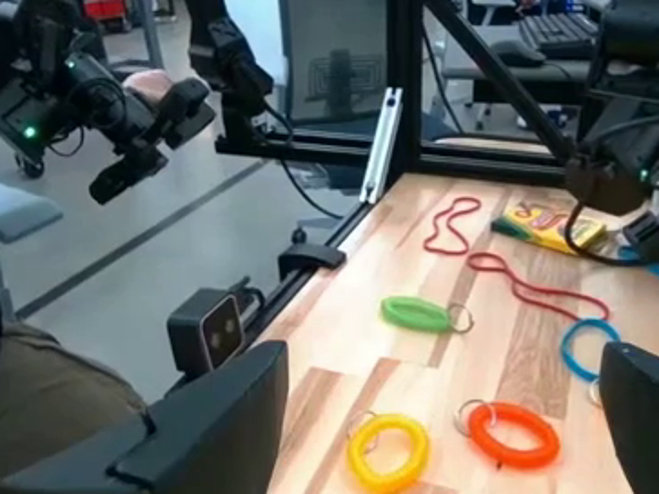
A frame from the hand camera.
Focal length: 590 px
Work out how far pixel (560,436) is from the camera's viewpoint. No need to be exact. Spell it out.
Fourteen inches.
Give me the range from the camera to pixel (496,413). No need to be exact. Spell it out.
Fourteen inches.
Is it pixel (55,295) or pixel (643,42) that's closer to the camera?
Pixel (643,42).
